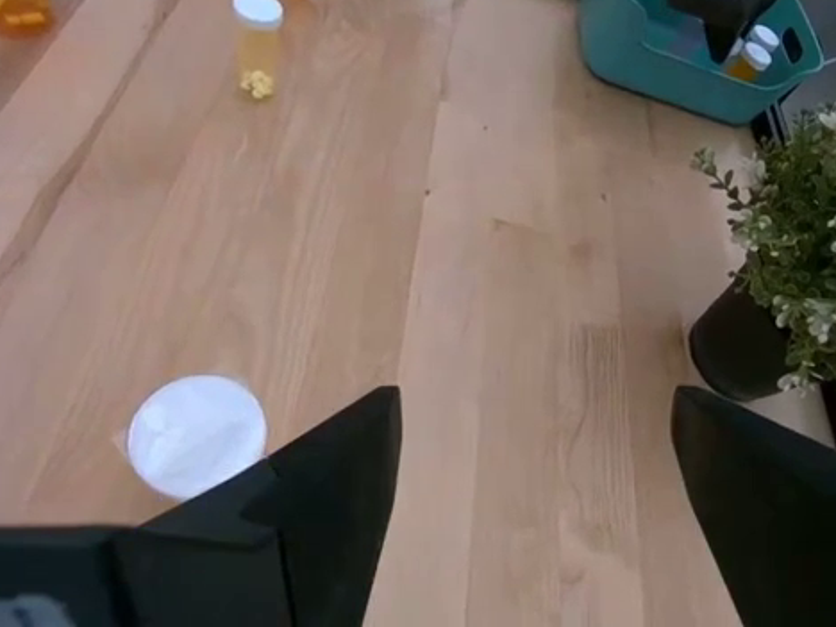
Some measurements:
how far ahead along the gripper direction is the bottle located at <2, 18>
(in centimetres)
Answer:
26.8 centimetres
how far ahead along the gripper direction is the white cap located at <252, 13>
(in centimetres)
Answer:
26.4 centimetres
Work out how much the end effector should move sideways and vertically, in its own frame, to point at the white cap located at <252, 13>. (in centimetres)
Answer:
13.8 centimetres left, 9.8 centimetres up
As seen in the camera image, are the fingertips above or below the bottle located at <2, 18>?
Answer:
below
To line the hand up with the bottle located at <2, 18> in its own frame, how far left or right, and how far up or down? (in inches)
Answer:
11.1 inches left, 3.8 inches up
